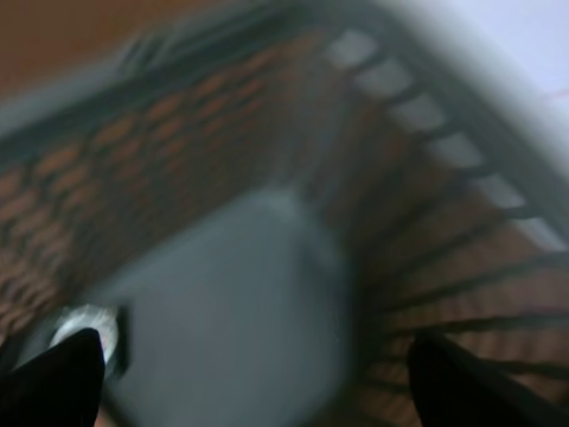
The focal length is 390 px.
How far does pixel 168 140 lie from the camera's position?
0.260 metres

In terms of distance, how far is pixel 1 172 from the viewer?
0.193 meters

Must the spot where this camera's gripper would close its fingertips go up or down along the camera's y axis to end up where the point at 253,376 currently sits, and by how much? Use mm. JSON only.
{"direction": "down", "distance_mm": 125}

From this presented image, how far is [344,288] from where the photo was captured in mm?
420

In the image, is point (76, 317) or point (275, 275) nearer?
point (76, 317)

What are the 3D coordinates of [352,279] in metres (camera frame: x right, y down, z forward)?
(0.073, 0.072, 0.426)

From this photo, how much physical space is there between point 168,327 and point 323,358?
0.517ft

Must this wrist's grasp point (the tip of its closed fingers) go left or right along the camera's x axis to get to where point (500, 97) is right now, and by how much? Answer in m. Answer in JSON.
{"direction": "right", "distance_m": 0.141}

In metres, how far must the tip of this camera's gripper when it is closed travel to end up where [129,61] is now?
0.165

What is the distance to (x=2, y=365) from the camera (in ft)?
1.076

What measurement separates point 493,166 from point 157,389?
0.336m

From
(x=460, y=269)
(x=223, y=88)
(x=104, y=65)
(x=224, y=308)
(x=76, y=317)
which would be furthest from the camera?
(x=224, y=308)

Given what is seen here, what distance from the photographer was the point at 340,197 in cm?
40.9

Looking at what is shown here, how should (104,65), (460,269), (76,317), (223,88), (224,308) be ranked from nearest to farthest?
(104,65), (223,88), (460,269), (76,317), (224,308)

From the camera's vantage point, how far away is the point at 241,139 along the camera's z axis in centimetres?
31.8

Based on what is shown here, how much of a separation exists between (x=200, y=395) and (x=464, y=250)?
26.7cm

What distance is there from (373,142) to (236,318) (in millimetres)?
215

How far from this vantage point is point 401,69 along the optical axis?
0.278m

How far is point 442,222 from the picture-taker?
317 mm

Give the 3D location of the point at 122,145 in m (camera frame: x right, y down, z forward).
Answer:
(-0.102, -0.043, 0.235)

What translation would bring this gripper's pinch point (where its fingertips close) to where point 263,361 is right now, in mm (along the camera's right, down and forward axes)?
(-12, 112, 285)

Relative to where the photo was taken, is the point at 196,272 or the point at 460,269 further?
the point at 196,272

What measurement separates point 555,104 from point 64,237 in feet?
1.666

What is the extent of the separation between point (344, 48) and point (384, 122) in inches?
2.62

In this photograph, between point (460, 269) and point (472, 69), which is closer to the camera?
point (472, 69)

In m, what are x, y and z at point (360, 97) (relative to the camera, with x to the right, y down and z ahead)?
(0.060, -0.093, 0.314)

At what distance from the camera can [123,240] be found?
1.099 ft
